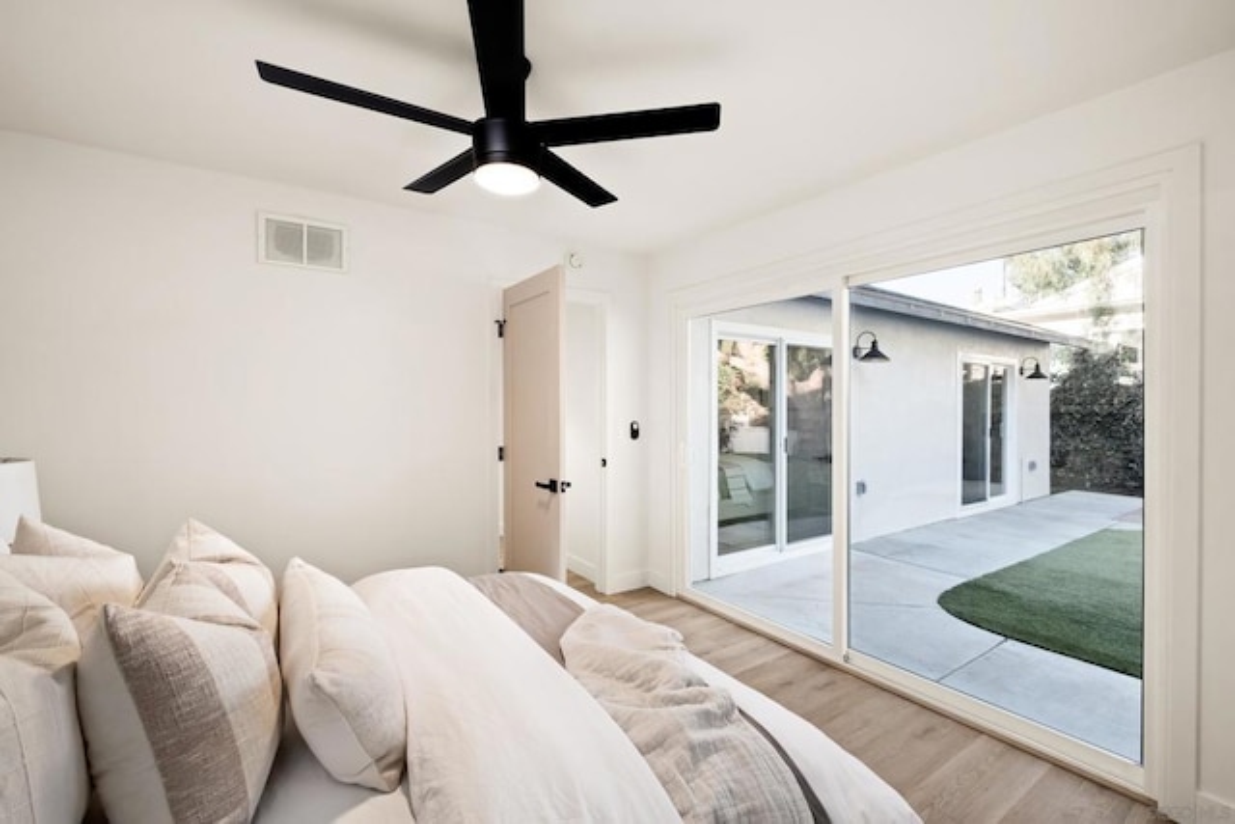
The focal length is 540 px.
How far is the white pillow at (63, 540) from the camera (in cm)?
143.8
